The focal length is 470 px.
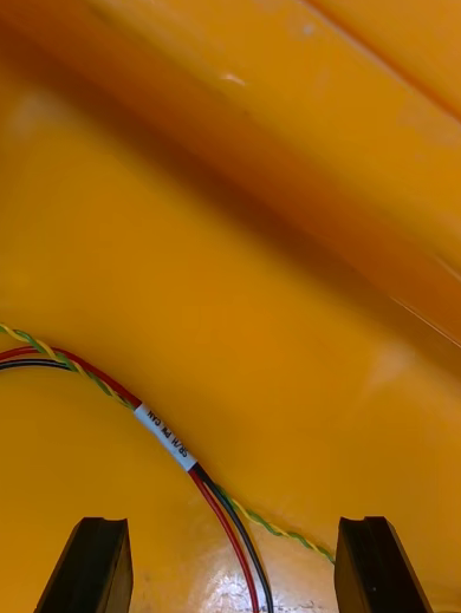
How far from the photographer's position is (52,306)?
0.422 feet

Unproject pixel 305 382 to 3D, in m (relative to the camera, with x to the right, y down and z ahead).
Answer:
(0.021, 0.022, 0.134)

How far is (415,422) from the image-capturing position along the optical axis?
0.136 metres

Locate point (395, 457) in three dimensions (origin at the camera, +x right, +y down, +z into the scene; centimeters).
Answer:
(4.9, 4.5, 13.8)

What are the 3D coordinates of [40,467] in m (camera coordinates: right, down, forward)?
(-0.056, 0.048, 0.138)

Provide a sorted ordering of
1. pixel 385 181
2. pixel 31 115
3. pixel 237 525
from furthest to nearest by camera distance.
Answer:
pixel 237 525
pixel 31 115
pixel 385 181

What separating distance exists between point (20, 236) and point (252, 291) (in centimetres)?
6.4

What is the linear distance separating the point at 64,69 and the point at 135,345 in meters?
0.073

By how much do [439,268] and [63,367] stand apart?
0.103 metres

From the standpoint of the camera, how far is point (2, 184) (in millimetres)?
122

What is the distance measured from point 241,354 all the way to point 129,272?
0.126 ft

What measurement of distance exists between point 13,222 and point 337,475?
117mm

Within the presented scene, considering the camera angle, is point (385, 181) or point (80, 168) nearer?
point (385, 181)

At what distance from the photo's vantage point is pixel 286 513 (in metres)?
0.142

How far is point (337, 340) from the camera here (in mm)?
131

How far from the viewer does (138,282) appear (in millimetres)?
128

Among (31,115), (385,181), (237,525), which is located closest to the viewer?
(385,181)

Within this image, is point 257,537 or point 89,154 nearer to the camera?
point 89,154

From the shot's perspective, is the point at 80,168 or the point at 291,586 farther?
the point at 291,586

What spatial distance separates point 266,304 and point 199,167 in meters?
0.041

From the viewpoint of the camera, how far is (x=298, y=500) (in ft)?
0.462

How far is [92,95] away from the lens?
0.118 metres

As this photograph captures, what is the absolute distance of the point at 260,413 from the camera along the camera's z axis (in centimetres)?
13.5
